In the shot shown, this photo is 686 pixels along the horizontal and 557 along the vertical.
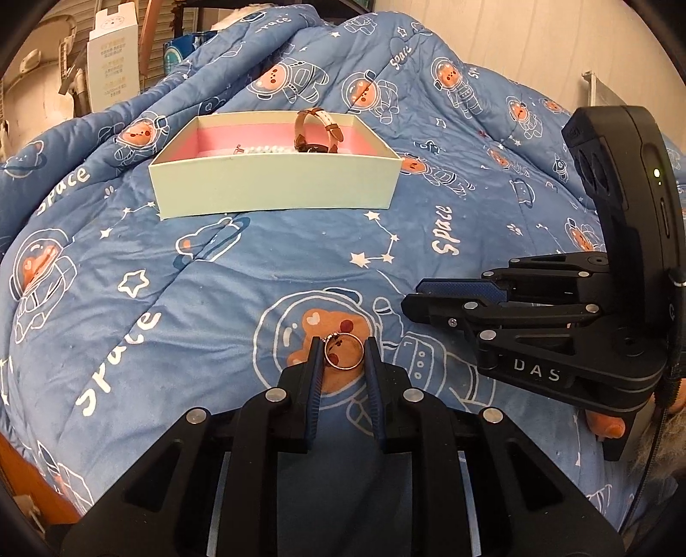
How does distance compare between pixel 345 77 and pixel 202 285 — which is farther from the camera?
pixel 345 77

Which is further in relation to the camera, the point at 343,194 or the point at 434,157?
the point at 434,157

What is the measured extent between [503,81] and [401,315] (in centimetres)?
63.9

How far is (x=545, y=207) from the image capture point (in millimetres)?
299

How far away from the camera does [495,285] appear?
134mm

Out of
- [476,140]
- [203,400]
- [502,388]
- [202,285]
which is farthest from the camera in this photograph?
[476,140]

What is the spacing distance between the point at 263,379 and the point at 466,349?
0.109 meters

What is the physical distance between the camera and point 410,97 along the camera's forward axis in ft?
1.236

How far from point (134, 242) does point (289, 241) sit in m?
0.119

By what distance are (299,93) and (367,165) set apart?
0.230m

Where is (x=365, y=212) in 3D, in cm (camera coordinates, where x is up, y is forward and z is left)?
(5.4, 21.5, -1.9)

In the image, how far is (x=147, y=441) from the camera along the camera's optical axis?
7.1cm

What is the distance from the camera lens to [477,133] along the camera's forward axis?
0.434 meters

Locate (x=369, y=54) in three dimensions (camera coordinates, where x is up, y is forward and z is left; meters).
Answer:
(0.357, 0.310, -0.045)

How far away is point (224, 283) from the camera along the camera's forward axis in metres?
0.143

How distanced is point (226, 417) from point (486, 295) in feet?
0.469

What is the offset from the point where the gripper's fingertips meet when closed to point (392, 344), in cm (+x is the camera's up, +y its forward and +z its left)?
(-0.1, 0.3, -2.7)

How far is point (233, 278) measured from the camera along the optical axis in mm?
147

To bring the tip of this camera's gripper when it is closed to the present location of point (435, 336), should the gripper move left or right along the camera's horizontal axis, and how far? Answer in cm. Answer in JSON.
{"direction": "right", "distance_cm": 5.3}

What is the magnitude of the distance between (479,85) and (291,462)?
2.165ft

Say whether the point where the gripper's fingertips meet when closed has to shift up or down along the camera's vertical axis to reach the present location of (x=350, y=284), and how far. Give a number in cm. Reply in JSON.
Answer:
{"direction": "up", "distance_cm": 3.0}

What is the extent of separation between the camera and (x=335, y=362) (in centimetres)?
12.2

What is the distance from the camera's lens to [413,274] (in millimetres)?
174

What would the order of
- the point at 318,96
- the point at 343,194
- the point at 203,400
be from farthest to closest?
the point at 318,96 → the point at 343,194 → the point at 203,400

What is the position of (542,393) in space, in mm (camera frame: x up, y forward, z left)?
(-43, 70, -74)

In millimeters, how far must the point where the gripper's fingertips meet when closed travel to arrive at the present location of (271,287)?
52

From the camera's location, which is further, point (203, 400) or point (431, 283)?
point (431, 283)
